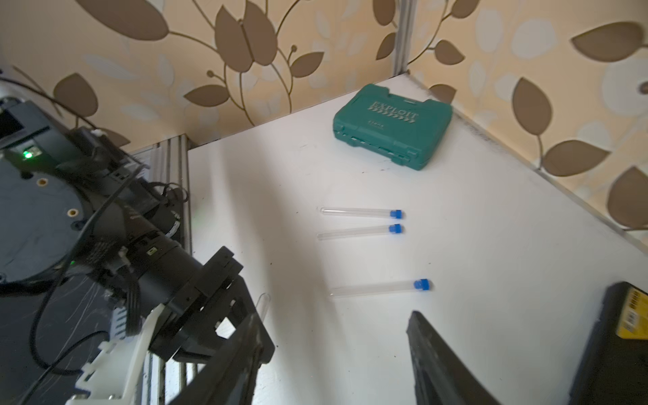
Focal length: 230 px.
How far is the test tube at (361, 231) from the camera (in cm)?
44.1
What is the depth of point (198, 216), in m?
0.504
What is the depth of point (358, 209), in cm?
46.7
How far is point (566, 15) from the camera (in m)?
0.385
